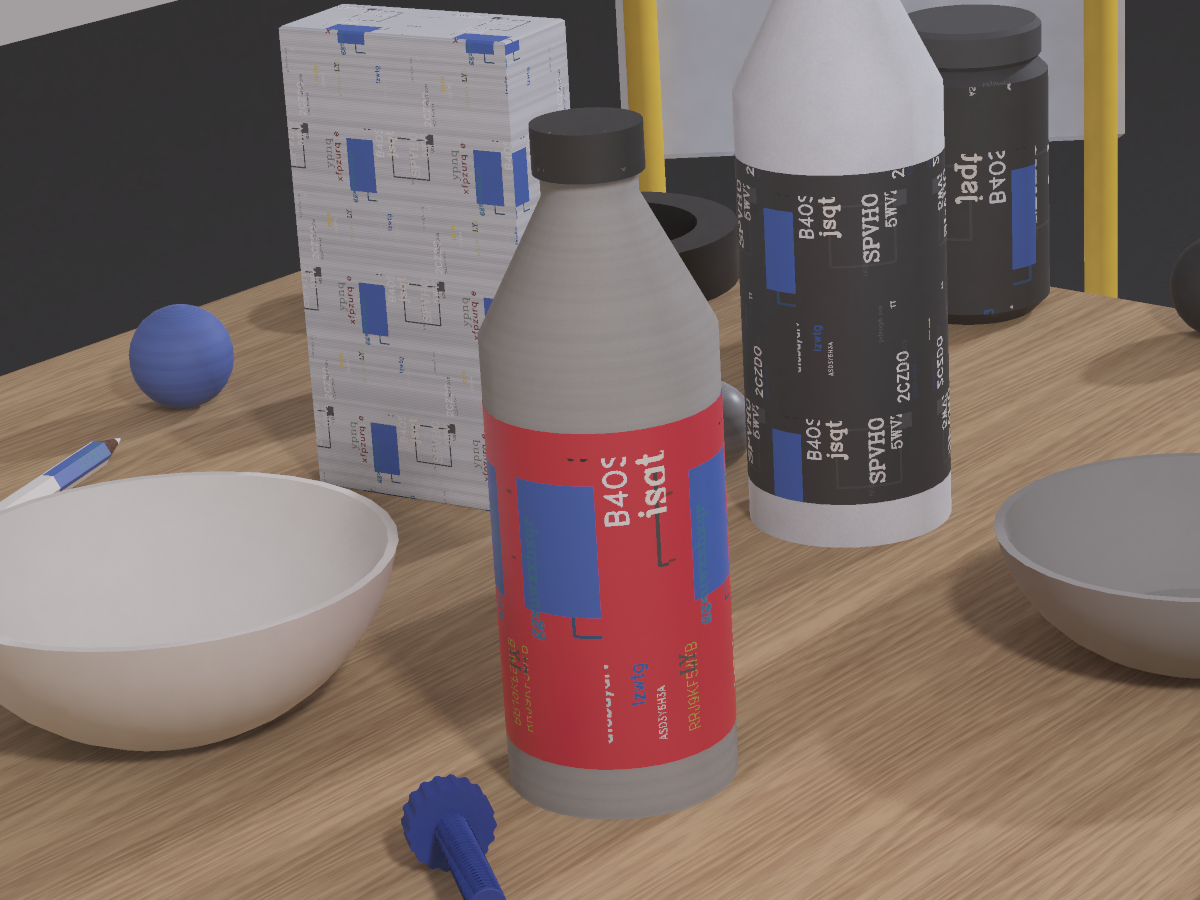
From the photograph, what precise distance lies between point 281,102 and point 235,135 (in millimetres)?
242

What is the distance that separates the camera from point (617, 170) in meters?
0.809

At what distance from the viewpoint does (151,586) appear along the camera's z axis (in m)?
0.981

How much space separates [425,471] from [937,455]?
0.180 meters

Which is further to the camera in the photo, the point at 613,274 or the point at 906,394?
the point at 906,394

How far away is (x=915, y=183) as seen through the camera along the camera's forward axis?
994 millimetres

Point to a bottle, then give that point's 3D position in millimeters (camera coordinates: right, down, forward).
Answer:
(607,492), at (2, 11, 819)

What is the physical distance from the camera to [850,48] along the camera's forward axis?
3.217 feet

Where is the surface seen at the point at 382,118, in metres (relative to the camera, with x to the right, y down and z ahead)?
(-0.073, -0.111, 1.047)

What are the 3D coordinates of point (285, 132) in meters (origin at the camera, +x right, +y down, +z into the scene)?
(-0.555, -0.560, 5.537)

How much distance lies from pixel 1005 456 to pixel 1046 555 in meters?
0.145

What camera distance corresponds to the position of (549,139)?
808 mm

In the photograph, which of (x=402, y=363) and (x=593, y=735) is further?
(x=402, y=363)

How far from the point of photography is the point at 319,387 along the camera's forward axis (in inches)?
43.23

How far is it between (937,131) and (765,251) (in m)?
0.067

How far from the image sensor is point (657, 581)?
2.723 ft

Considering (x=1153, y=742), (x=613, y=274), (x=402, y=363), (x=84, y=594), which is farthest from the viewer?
(x=402, y=363)

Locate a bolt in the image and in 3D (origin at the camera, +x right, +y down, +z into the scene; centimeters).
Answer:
(453, 833), at (-3.8, 9.9, 81.3)

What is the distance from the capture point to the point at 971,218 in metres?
1.223
